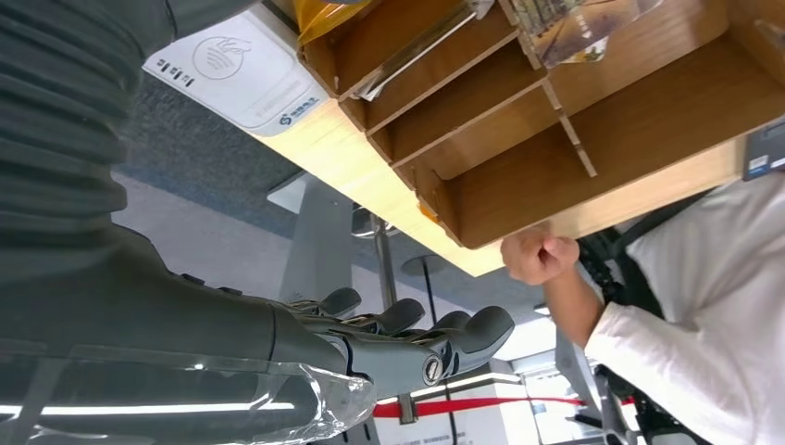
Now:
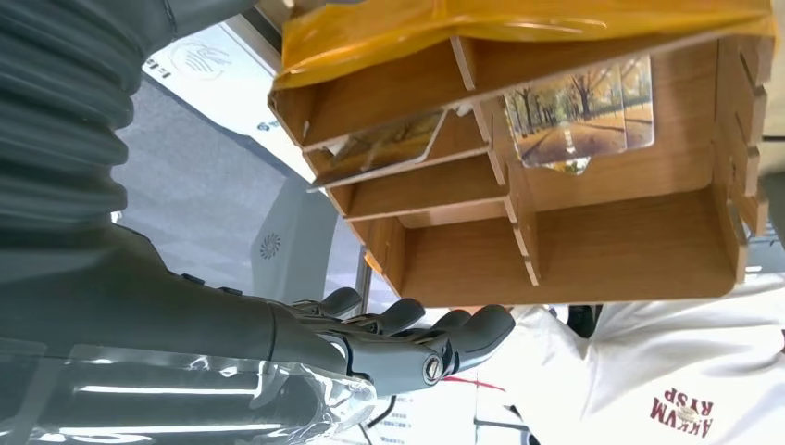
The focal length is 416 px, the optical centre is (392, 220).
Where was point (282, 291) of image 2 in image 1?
hidden
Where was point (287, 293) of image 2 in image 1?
hidden
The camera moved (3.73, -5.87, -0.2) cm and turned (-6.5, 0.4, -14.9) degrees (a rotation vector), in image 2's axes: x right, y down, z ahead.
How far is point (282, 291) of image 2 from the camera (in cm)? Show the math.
Match in image 1: hidden, so can't triangulate
Estimated depth ≈ 133.6 cm
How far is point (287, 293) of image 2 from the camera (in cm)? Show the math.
Match in image 1: hidden, so can't triangulate
Estimated depth ≈ 134.8 cm
